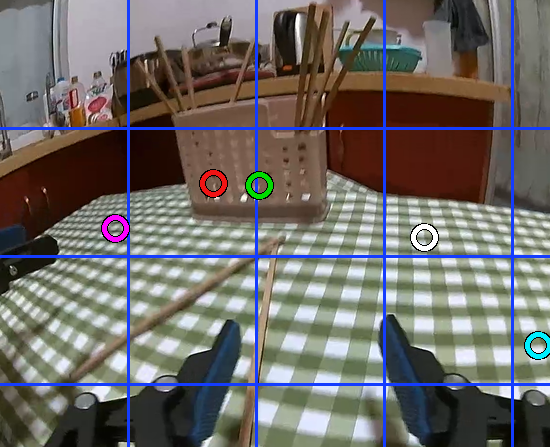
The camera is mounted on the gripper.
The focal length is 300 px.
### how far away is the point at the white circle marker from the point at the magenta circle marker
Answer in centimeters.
43.2 cm.

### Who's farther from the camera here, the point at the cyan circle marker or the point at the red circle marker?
The point at the red circle marker.

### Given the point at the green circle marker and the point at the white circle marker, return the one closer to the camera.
The point at the white circle marker.

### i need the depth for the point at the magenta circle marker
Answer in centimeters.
42.0 cm.

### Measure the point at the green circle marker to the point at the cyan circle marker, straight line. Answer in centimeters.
31.7 cm.

